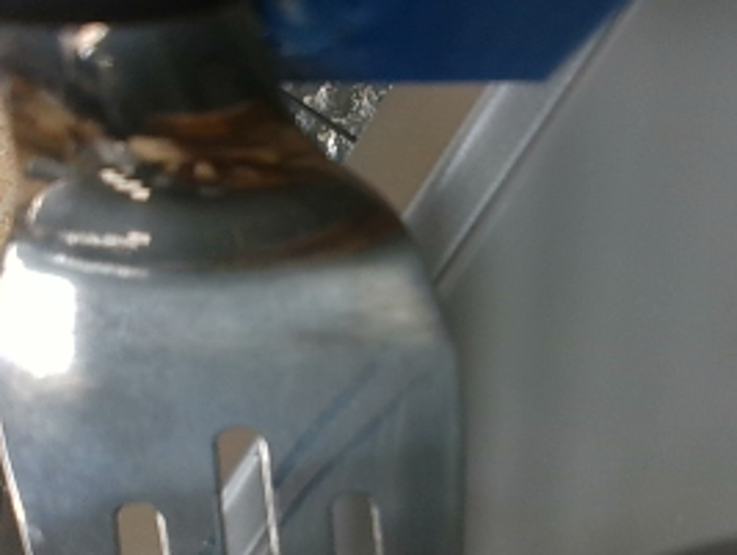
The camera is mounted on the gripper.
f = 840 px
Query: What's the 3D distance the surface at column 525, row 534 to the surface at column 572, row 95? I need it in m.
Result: 0.068
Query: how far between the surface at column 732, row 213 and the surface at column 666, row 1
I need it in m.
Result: 0.032
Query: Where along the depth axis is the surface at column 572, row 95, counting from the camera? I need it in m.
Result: 0.114
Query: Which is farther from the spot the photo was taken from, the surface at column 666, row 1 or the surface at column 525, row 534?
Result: surface at column 525, row 534
